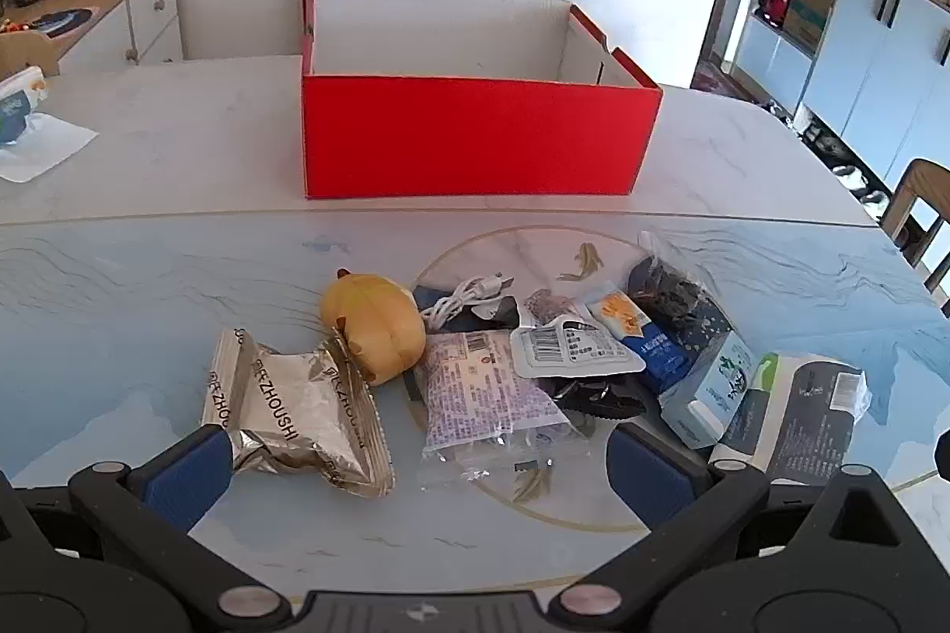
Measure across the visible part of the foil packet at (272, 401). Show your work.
Real size ≈ 9.0 cm
Endpoints: (208, 389), (380, 421)
Size in the image = sqrt((380 - 208)^2 + (421 - 389)^2) = 175 px
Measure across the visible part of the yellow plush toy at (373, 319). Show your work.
Real size ≈ 4.5 cm
Endpoints: (345, 341), (409, 293)
Size in the image = sqrt((409 - 345)^2 + (341 - 293)^2) = 80 px
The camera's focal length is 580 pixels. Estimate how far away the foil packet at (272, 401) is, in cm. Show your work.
Depth = focal length * real size / size in the image = 580 * 9.0 / 175 = 29.8 cm
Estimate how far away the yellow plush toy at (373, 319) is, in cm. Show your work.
Depth = focal length * real size / size in the image = 580 * 4.5 / 80 = 32.6 cm
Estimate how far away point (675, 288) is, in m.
0.375
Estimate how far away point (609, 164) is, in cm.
46.3
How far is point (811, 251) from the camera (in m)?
0.465
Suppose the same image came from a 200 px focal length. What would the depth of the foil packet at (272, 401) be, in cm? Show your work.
Depth = focal length * real size / size in the image = 200 * 9.0 / 175 = 10.3 cm
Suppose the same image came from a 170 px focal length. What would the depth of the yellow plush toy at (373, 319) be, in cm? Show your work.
Depth = focal length * real size / size in the image = 170 * 4.5 / 80 = 9.6 cm
